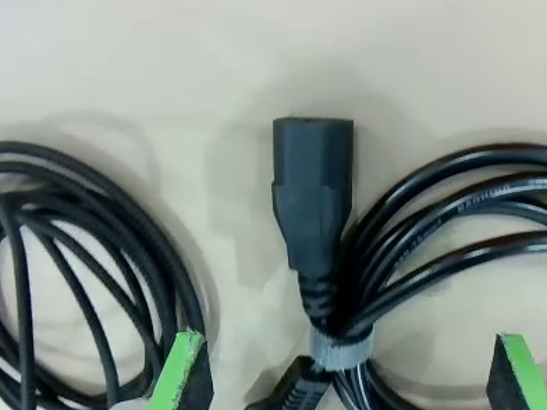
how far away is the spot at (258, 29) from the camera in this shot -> It's 0.144 metres away.
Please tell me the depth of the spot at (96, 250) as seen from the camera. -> 0.180 metres.
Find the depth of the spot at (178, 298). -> It's about 0.177 metres away.
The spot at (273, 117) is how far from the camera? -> It's roughly 0.152 metres from the lens.
